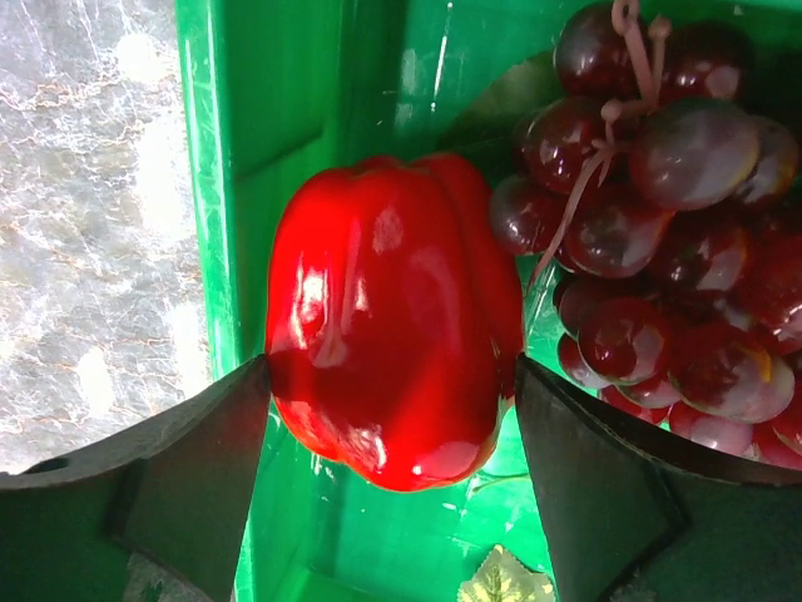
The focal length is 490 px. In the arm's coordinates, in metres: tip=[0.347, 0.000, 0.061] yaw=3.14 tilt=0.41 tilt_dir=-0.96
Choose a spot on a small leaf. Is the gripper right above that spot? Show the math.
Small leaf: at (499, 580)
Spot straight below the gripper: (392, 370)
Offset right in the image ≈ 0.046 m
Offset up in the image ≈ -0.174 m
Image right, in the arm's axes = (cos(yaw), sin(yaw)) = (cos(3.14), sin(3.14)) = (-1.000, 0.002)
Image up, in the arm's axes = (-sin(yaw), cos(yaw)) = (-0.002, -1.000)
Move = offset right × image right + offset up × image up = 0.046 × (-1.000, 0.002) + (-0.174) × (-0.002, -1.000) = (-0.046, 0.174) m
Goal = tip + move = (0.347, 0.000) + (-0.046, 0.174) = (0.301, 0.174) m
Distance to move = √((-0.046)² + 0.174²) = 0.180 m
Lined up (within 0.02 m)? 0.180 ≥ 0.02, so no
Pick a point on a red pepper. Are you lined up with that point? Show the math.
Red pepper: at (394, 345)
Spot straight below the gripper: (392, 370)
Offset right in the image ≈ 0.005 m
Offset up in the image ≈ 0.021 m
Image right, in the arm's axes = (cos(yaw), sin(yaw)) = (cos(3.14), sin(3.14)) = (-1.000, 0.002)
Image up, in the arm's axes = (-sin(yaw), cos(yaw)) = (-0.002, -1.000)
Move = offset right × image right + offset up × image up = 0.005 × (-1.000, 0.002) + 0.021 × (-0.002, -1.000) = (-0.005, -0.021) m
Goal = tip + move = (0.347, 0.000) + (-0.005, -0.021) = (0.342, -0.021) m
Distance to move = √((-0.005)² + (-0.021)²) = 0.022 m
Lined up (within 0.02 m)? 0.022 ≥ 0.02, so no
